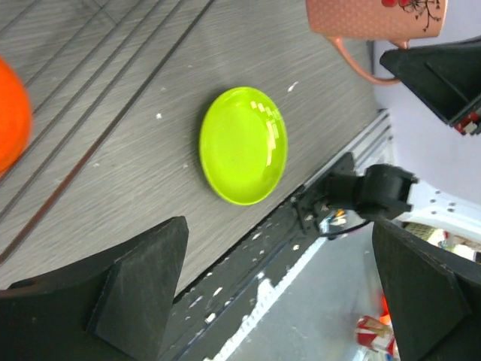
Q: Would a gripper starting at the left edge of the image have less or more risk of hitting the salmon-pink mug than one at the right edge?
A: less
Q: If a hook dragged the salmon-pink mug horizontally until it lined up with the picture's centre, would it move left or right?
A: left
